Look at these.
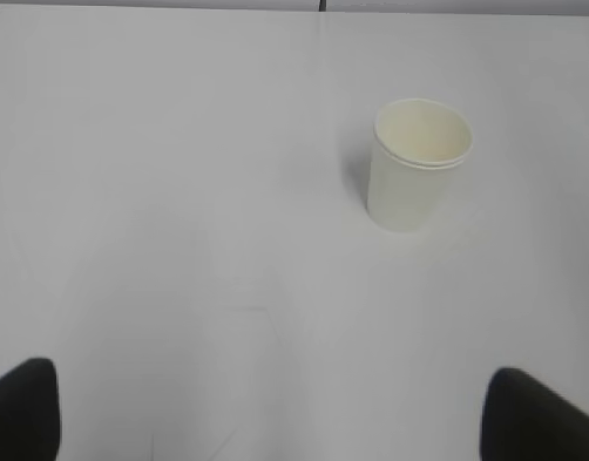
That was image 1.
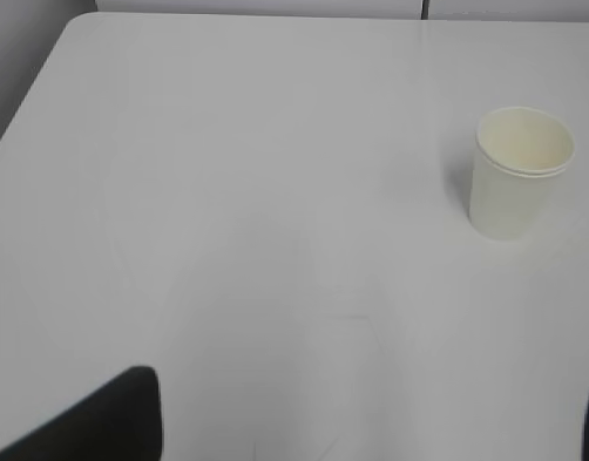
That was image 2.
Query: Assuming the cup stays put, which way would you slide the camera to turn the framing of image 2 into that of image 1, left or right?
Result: right
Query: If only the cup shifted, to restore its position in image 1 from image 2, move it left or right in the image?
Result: left
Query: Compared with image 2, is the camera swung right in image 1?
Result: yes
